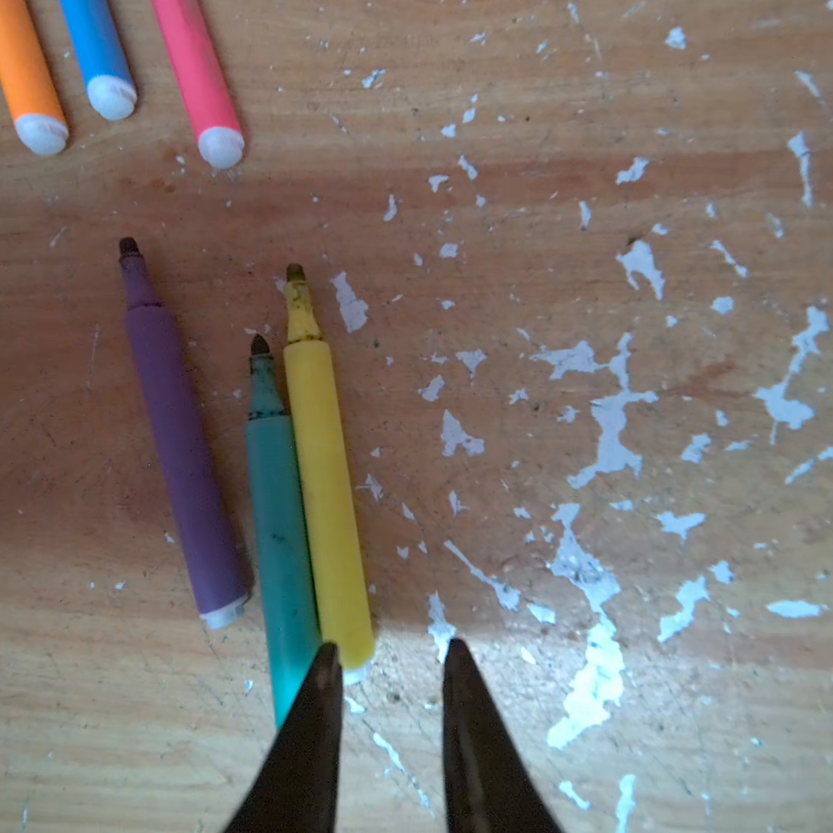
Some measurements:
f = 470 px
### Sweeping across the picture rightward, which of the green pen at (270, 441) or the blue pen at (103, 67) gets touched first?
the blue pen

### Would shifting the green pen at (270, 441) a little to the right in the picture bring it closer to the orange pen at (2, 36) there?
no

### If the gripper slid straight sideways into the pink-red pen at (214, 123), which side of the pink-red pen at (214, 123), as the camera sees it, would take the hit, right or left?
right

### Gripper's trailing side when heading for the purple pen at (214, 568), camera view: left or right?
right

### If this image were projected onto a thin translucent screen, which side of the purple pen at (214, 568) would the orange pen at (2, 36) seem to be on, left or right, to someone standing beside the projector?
left

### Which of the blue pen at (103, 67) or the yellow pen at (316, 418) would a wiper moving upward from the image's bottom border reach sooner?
the yellow pen

